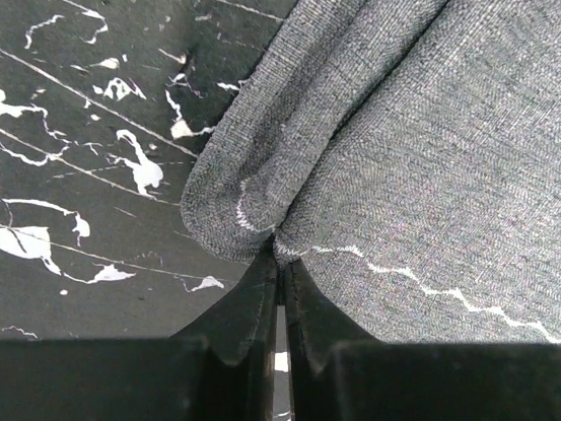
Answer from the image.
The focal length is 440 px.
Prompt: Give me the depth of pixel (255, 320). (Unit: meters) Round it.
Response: 0.09 m

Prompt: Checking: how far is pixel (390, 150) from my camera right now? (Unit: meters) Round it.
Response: 0.14 m

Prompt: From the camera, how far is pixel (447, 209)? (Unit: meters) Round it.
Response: 0.15 m

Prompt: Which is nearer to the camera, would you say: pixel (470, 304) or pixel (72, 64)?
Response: pixel (72, 64)

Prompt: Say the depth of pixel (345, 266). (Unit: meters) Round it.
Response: 0.16 m

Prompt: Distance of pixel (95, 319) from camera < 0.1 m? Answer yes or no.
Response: no

